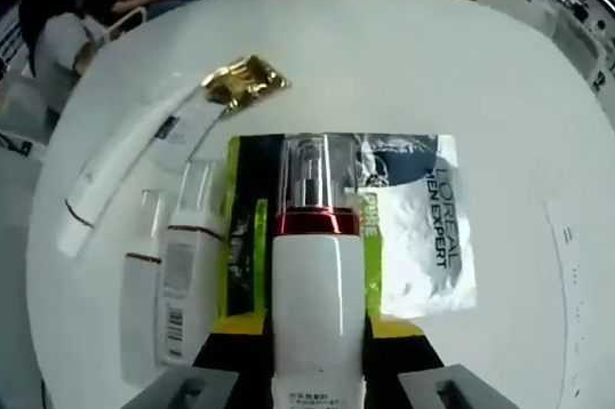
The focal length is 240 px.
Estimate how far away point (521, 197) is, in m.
0.149
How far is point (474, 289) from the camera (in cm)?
12.7
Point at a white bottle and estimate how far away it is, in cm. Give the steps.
Location: (317, 245)
Edges: (272, 295), (364, 295)
Size in the image = 364 - 272 = 92 px
Physical size ≈ 3.8 cm
Depth = focal length * physical size / size in the image = 240 * 3.8 / 92 = 9.9 cm
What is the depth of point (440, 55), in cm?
20.4
